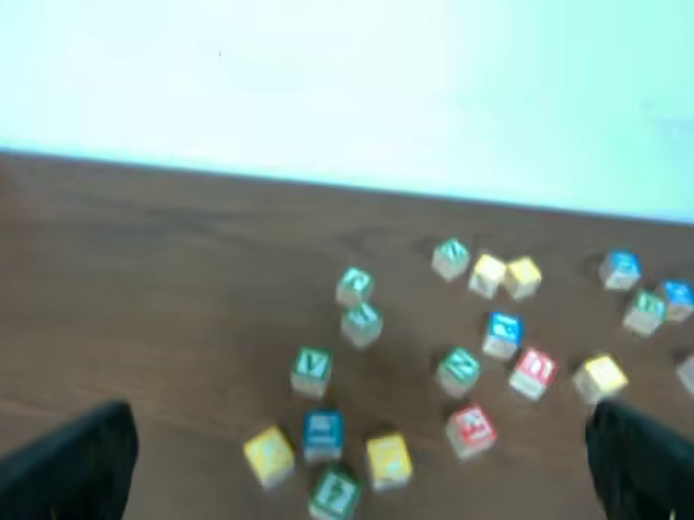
**Question:** Would it be a mistake to describe the yellow cube seen at column 388, row 454 as being to the right of the blue-faced cube seen at column 619, row 272 in this photo?
**Answer:** yes

**Question:** If a visual-servo error is the blue cube seen at column 323, row 425's pixel position minus the blue-faced cube seen at column 619, row 272's, does the x part of that error point left or right?
**Answer:** left

